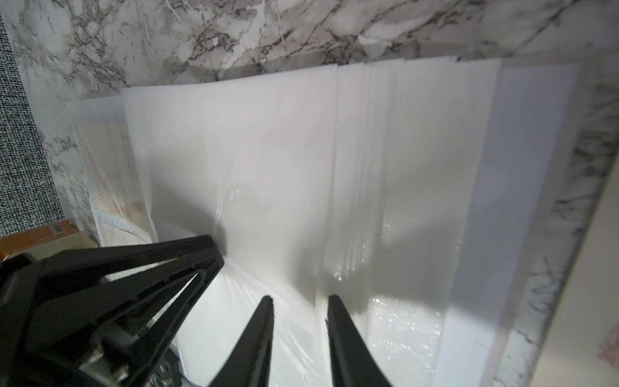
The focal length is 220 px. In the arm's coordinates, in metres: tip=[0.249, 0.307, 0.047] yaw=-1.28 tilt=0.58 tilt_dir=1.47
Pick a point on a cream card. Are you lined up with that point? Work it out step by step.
Cream card: pixel (110, 174)
Where the gripper would land: (327, 277)
Gap right in the image ≈ -0.259 m
Gap up in the image ≈ 0.026 m
Image right, in the arm's axes = (cos(yaw), sin(yaw)) = (cos(-1.28), sin(-1.28)) = (0.287, -0.958)
Image up, in the arm's axes = (-sin(yaw), cos(yaw)) = (0.958, 0.287)
Move = gap right × image right + gap up × image up = -0.259 × (0.287, -0.958) + 0.026 × (0.958, 0.287) = (-0.049, 0.256) m
Goal = tip + move = (0.249, 0.307) + (-0.049, 0.256) = (0.200, 0.563) m
Distance to move = √((-0.049)² + 0.256²) = 0.261 m
Lined up (within 0.02 m)? 0.261 ≥ 0.02, so no
